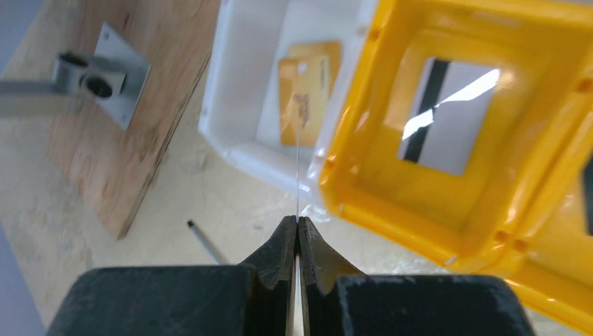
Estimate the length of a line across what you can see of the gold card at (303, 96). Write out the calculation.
Physical size ≈ 8.4 cm
Endpoints: (303, 57), (303, 145)
Size in the image = 145 − 57 = 88 px
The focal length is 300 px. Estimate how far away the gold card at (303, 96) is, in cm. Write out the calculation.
Distance from the camera = focal length × physical size ÷ size in the image = 300 × 8.4 ÷ 88 = 28.6 cm
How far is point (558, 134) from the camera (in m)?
0.160
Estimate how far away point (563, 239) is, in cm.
22.6
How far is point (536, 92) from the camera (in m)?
0.212
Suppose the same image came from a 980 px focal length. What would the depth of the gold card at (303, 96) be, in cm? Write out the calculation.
Distance from the camera = focal length × physical size ÷ size in the image = 980 × 8.4 ÷ 88 = 93.5 cm
